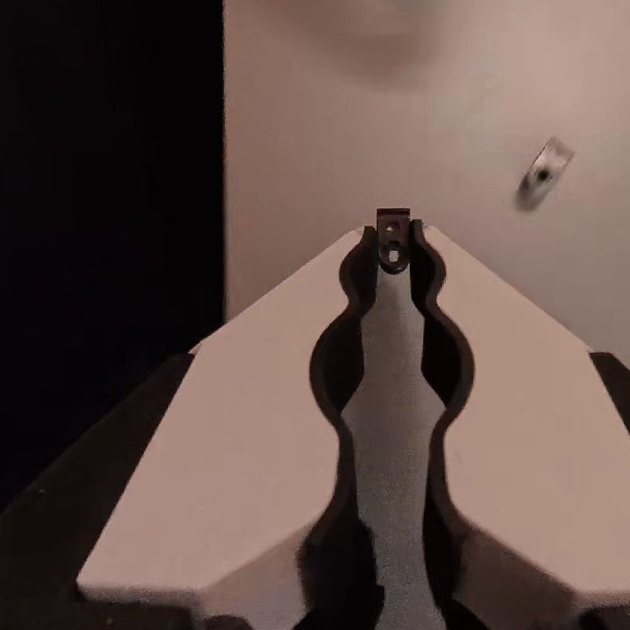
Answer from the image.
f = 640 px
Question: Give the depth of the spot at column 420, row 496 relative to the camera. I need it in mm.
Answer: 164 mm

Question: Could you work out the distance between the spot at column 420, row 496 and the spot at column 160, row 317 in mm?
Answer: 83 mm

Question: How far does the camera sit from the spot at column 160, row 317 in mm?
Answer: 177 mm

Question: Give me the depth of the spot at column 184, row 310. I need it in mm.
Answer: 179 mm

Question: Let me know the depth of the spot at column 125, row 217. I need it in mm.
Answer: 176 mm

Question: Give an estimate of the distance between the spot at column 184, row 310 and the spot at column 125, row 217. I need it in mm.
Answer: 29 mm

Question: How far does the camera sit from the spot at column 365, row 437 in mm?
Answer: 166 mm

